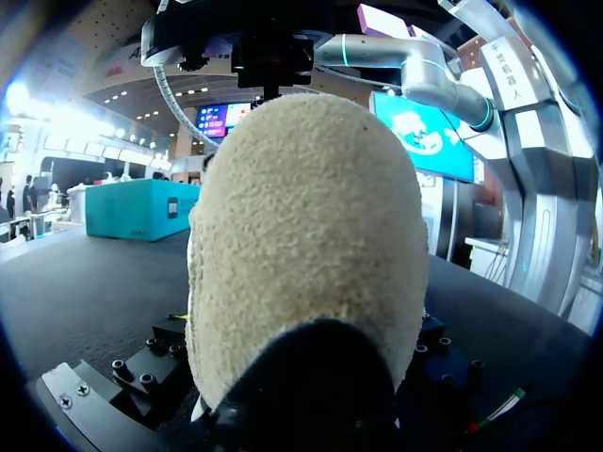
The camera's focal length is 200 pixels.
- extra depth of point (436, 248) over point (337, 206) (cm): 163.6
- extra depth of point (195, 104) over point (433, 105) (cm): 418.9
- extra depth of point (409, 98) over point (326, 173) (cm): 28.3
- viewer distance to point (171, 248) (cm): 33.2
